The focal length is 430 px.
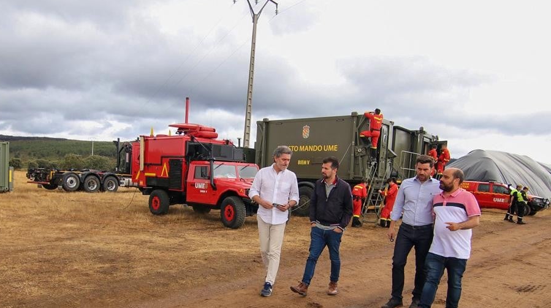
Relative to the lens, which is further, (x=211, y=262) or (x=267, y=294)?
(x=211, y=262)

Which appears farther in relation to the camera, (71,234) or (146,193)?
(146,193)

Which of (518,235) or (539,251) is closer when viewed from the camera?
(539,251)

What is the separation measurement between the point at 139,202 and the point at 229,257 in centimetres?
1049

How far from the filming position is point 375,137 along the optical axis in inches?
513

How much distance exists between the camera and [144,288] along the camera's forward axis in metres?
5.17

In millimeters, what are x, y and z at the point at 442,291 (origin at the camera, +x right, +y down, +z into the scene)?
(2181, 1799, 5713)

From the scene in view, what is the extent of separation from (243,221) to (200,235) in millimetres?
1419

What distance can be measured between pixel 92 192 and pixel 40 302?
756 inches

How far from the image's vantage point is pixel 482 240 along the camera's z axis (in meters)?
11.2

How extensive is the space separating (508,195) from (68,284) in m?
20.7

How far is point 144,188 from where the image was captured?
43.1ft

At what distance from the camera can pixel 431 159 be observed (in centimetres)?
463

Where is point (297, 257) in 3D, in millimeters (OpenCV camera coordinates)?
(376, 1795, 7469)

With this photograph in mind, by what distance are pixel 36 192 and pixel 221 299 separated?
63.8ft

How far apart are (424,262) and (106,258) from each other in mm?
4669

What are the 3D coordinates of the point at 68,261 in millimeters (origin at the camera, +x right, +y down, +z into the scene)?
(-3083, 1610, 6291)

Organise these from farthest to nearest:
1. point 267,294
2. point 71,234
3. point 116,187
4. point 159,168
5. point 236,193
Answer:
point 116,187
point 159,168
point 236,193
point 71,234
point 267,294

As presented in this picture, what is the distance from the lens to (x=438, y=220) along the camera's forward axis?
448 centimetres

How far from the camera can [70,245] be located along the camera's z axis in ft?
24.9

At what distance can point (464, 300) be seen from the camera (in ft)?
17.5

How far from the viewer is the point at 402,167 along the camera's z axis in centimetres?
1525

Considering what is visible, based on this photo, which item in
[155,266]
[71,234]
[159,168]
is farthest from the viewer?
[159,168]
